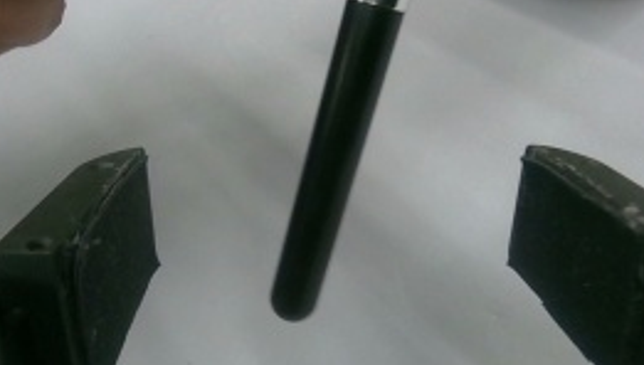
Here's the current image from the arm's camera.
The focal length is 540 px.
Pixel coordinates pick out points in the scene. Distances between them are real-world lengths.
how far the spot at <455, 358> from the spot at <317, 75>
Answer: 0.140 metres
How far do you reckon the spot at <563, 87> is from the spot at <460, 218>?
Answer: 0.068 metres
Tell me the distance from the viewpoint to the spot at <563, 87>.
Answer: 0.207 metres
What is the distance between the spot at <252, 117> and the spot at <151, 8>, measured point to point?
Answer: 0.126 metres
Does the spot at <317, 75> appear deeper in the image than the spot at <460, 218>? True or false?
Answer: true
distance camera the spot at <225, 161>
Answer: 0.231 metres
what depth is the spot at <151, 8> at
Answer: 0.316 metres
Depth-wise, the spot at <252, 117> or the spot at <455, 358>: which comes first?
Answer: the spot at <455, 358>
